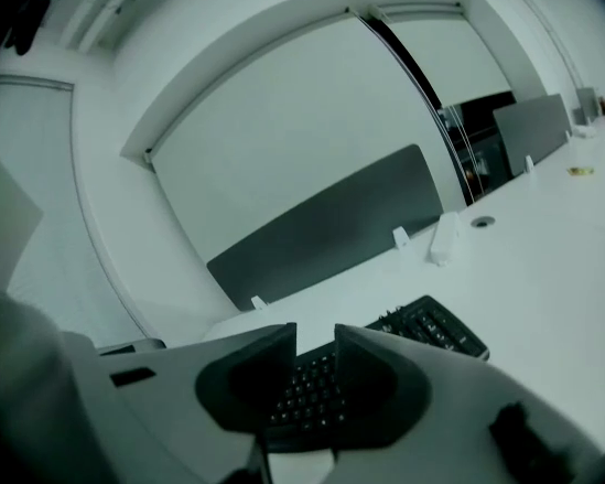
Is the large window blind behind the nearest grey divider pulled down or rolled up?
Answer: The blind is pulled down.
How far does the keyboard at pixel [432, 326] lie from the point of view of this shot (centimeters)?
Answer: 16.6 cm
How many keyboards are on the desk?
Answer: Just one
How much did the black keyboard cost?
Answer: The photo can't show what the keyboard cost.
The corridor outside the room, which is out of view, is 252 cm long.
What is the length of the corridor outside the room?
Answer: 252 cm
